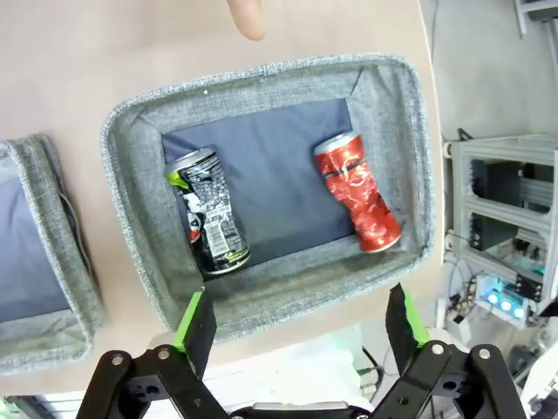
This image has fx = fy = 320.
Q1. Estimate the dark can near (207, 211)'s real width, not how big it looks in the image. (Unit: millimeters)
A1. 44 millimeters

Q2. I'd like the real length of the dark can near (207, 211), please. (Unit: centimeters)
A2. 11 centimeters

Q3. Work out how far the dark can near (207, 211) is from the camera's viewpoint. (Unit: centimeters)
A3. 28 centimeters

